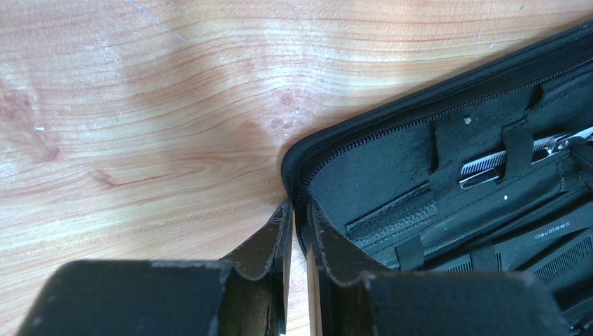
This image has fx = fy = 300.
(1) Compute the distance along the gripper's forward axis from the finger tips to the black comb at (559,253).
Solution: It's 1.4cm.
(2) To grab the black comb at (559,253), do I steer left or right?
Solution: Going by the photo, right.
